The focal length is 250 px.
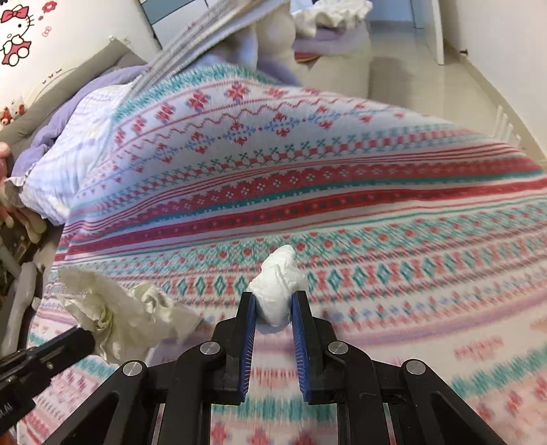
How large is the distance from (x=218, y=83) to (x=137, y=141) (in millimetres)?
78

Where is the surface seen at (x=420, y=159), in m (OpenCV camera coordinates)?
(0.120, -0.060, 0.182)

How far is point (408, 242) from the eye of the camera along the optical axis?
177 mm

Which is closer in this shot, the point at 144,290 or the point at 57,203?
the point at 144,290

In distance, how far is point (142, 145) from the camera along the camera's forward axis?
0.567ft

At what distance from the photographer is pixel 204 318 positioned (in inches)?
7.29

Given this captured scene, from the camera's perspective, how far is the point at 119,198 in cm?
20.8

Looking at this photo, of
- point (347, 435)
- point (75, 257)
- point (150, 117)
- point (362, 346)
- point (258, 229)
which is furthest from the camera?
point (75, 257)

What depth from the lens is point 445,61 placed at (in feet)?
3.973

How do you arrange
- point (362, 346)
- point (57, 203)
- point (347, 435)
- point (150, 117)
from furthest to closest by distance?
point (57, 203)
point (150, 117)
point (362, 346)
point (347, 435)

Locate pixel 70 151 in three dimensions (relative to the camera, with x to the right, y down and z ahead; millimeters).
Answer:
(-431, -169, 390)

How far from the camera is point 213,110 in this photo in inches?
6.25

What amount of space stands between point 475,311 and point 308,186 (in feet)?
0.544

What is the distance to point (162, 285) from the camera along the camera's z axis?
0.216m

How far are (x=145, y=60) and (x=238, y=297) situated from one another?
260.2 centimetres

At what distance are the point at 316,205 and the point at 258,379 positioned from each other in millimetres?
142

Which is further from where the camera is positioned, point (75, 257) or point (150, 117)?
point (75, 257)

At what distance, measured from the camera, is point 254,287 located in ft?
0.341

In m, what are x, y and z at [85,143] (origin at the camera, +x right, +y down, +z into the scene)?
(-0.354, -0.165, 0.359)

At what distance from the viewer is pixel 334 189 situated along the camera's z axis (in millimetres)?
210

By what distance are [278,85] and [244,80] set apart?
0.028 metres

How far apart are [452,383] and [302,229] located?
0.165m
